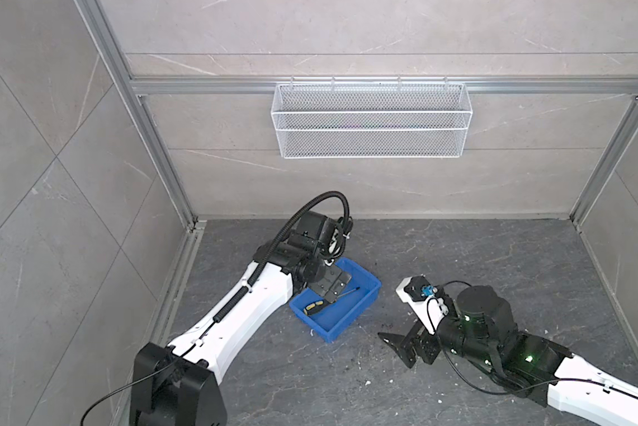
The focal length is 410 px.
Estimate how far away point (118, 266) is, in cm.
91.7
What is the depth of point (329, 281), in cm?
78.1
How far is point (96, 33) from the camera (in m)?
0.832
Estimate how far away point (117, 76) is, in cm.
89.7
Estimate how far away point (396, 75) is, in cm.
93.1
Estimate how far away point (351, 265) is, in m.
1.056
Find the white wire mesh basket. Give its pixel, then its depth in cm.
(306, 127), 95.9 cm
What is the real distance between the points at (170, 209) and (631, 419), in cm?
117.4
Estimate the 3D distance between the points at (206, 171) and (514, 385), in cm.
96.4
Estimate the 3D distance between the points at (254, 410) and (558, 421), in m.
0.644
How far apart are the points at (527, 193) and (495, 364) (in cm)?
78.3
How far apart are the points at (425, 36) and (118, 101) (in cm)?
70.4
